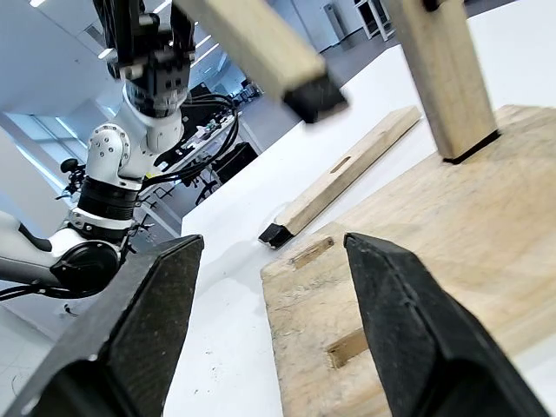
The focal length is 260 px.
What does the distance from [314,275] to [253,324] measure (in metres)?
0.091

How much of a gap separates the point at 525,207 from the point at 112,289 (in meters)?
0.178

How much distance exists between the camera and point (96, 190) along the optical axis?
31.6cm

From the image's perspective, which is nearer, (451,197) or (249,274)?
(451,197)

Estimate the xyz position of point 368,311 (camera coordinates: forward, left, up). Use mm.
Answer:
(82, -29, -27)

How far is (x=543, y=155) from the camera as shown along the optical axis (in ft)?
0.477

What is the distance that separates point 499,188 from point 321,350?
0.442ft

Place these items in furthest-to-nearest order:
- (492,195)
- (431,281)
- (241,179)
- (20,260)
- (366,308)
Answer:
(241,179) → (20,260) → (492,195) → (366,308) → (431,281)

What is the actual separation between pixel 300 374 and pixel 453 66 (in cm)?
20.7

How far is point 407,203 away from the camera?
0.188 m

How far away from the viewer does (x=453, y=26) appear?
0.163m

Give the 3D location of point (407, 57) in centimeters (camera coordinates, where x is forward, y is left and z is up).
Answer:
(17.9, -9.0, 11.4)

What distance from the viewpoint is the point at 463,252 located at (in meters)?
0.135

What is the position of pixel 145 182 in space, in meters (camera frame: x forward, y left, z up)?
(0.356, 0.174, 0.059)

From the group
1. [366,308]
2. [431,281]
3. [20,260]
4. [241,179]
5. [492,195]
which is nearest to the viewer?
[431,281]

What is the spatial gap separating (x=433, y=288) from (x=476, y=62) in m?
0.185

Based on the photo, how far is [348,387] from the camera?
0.119 m

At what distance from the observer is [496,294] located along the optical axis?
0.112 m

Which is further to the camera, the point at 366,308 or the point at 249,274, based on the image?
the point at 249,274

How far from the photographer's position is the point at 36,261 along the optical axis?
289 mm

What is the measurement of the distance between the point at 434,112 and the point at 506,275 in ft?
0.391

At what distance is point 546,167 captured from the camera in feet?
0.457

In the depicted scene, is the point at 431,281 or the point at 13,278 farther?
the point at 13,278
